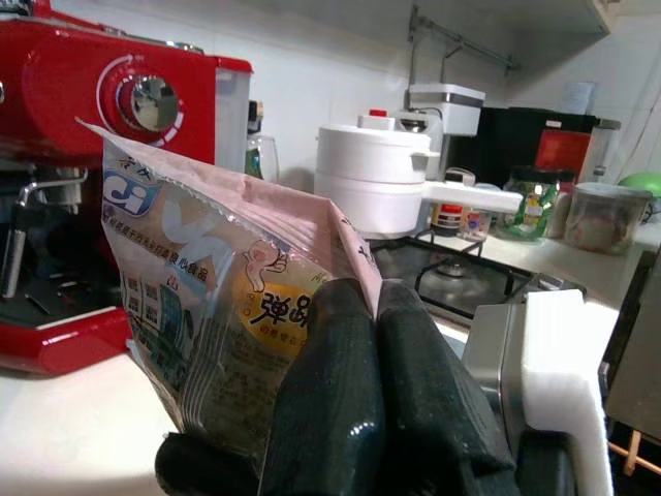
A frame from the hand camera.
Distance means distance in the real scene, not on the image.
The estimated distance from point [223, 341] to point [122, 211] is 2.3 inches.
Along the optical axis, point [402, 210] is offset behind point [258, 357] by 21.8 inches.
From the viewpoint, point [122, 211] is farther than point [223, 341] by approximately 0.8 inches.
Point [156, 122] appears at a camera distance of 13.8 inches.
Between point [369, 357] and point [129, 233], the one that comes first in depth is point [369, 357].
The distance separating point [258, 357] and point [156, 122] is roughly 11.8 inches.
